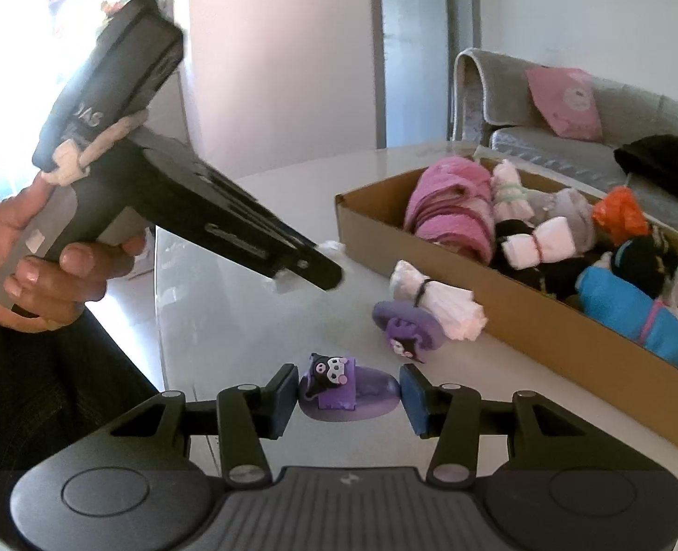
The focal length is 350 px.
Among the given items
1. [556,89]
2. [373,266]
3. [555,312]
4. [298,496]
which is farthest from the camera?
[556,89]

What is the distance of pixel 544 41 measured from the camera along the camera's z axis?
1337mm

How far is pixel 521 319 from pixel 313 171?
1.388ft

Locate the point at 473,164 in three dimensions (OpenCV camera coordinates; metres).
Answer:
(0.115, -0.097, 0.271)

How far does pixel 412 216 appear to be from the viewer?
24.6 cm

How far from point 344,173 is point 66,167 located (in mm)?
435

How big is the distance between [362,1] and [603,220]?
163.5cm

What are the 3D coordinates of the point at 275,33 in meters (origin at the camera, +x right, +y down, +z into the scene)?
(-0.281, -1.049, 1.206)

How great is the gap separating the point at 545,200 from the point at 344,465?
0.273 metres

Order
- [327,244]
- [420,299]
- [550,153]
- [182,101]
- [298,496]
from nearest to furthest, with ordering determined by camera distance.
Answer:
[298,496] → [420,299] → [327,244] → [550,153] → [182,101]

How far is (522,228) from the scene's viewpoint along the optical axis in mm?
216

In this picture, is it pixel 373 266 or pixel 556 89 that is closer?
pixel 373 266

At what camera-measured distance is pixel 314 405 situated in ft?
0.386

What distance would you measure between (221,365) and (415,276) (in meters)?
0.132

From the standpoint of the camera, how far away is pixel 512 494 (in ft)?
0.144

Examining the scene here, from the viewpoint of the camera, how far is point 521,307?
6.64 inches

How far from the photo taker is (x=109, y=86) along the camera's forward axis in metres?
0.100

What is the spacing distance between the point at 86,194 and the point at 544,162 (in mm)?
1340

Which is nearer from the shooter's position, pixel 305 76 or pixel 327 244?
pixel 327 244

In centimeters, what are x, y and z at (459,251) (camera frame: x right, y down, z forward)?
(7.5, -1.6, 20.8)

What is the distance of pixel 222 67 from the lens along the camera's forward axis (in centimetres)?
120.7

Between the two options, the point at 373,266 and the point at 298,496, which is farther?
the point at 373,266

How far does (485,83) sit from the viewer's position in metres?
1.149
